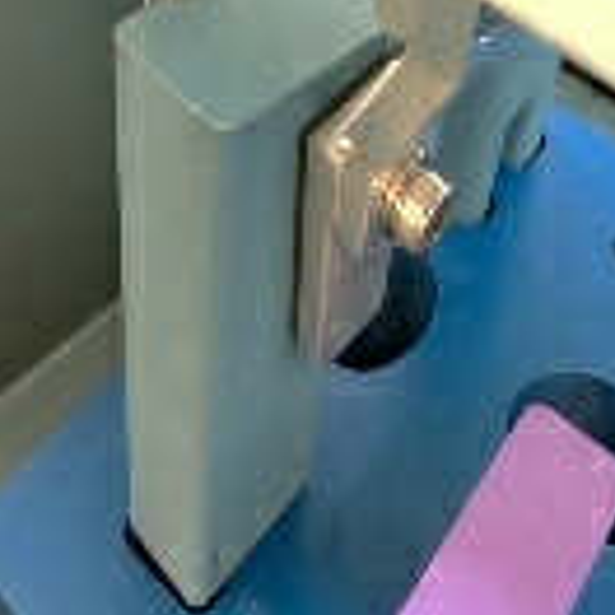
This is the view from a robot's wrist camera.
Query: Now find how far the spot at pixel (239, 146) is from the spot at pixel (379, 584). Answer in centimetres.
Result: Best guess: 9.9 cm.
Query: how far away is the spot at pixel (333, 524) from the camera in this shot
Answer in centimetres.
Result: It's 17.8 cm away.
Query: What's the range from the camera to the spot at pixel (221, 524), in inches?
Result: That's 5.9 in.
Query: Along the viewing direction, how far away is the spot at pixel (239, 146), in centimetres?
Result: 10.1 cm from the camera.
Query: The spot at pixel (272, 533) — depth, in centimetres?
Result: 17.5 cm from the camera.
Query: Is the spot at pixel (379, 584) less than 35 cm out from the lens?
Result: yes
